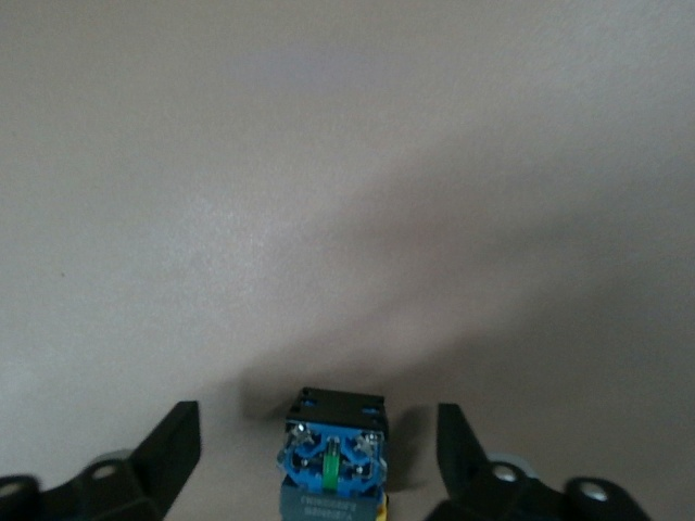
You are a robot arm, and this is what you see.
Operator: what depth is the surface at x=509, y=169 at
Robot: 6.0 in
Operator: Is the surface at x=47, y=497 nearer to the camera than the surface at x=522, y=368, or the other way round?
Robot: The surface at x=47, y=497
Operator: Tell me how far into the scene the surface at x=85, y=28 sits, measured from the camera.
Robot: 6.5 in
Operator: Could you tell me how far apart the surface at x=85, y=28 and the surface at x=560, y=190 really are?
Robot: 7.6 in
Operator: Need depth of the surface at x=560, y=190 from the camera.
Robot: 5.9 in
